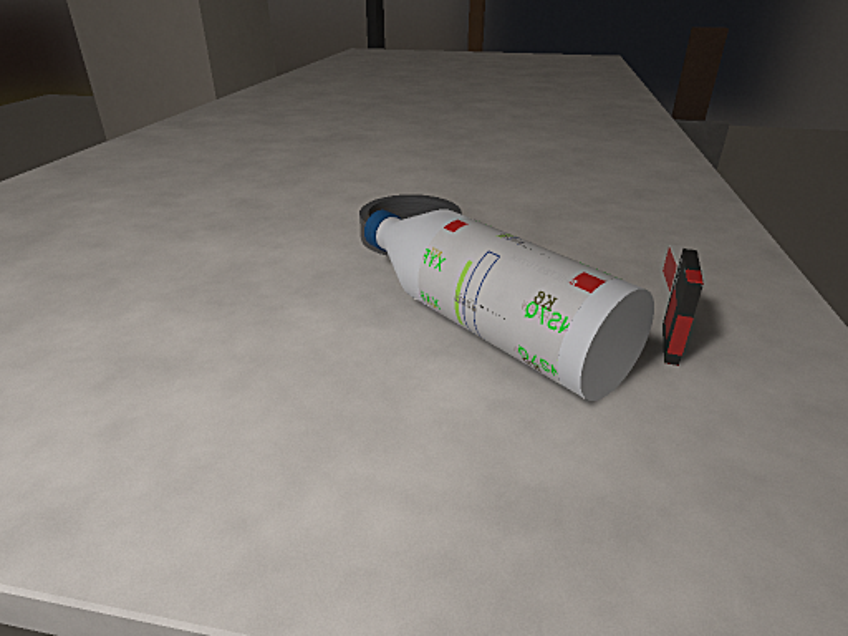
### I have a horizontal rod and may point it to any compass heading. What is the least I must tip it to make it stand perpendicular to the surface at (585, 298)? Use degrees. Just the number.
61

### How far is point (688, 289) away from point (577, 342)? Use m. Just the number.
0.086

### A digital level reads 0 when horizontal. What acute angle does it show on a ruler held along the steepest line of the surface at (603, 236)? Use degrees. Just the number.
0

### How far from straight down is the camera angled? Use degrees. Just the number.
58

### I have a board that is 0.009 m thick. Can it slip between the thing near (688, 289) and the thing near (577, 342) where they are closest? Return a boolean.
true

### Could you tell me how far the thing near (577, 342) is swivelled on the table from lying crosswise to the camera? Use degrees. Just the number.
49

